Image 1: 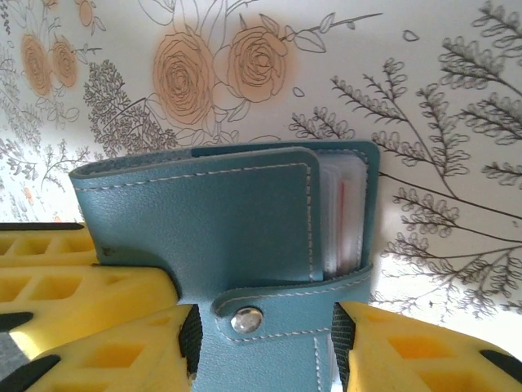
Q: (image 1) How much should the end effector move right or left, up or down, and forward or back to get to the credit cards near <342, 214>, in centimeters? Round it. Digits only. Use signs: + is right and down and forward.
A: +2, -3, +1
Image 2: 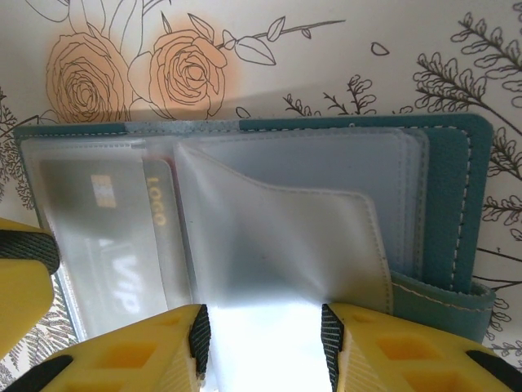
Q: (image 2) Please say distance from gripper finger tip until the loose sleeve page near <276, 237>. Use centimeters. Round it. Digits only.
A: 3
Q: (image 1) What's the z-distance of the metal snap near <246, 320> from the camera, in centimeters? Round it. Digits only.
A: 10
